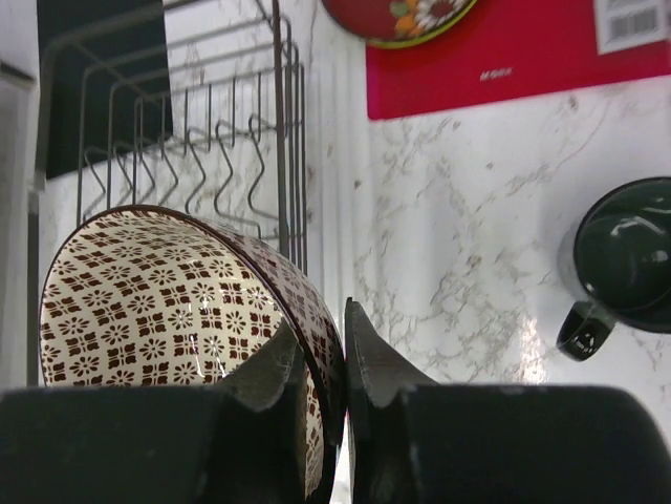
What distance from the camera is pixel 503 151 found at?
34.8 centimetres

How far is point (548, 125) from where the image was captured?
0.337 m

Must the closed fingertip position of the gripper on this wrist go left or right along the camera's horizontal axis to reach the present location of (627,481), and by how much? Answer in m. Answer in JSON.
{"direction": "right", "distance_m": 0.024}

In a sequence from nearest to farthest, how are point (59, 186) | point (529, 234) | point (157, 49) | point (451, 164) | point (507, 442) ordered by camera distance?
point (507, 442)
point (529, 234)
point (451, 164)
point (157, 49)
point (59, 186)

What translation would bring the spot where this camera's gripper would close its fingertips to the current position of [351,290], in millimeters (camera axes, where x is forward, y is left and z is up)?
(236, -19, -14)

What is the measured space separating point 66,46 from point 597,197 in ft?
2.162

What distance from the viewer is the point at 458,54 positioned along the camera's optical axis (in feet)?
1.200

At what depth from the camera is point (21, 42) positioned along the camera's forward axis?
582mm

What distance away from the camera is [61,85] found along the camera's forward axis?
547mm

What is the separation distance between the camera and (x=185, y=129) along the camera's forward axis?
1.531ft

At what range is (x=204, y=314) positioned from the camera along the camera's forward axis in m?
0.176

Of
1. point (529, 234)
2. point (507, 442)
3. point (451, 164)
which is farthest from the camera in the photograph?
point (451, 164)

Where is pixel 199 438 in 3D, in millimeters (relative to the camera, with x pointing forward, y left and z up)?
(34, 11, -16)

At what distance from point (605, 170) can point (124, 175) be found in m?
0.501

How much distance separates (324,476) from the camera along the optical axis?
10.4 cm

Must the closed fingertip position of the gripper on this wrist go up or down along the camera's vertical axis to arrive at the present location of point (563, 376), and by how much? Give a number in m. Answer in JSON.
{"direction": "down", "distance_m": 0.076}

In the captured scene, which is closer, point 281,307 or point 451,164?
point 281,307

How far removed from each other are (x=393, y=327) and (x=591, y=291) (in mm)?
159

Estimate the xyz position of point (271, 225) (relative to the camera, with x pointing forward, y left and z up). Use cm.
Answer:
(41.9, 6.4, 2.9)

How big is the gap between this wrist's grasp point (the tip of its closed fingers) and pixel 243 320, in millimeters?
44

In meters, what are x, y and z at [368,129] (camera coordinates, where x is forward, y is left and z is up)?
(0.392, -0.033, 0.118)

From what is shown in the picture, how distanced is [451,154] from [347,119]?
107 millimetres

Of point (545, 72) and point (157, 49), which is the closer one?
point (545, 72)

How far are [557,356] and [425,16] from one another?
0.313 metres

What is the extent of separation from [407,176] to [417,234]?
0.054 meters

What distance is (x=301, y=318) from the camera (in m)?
0.102
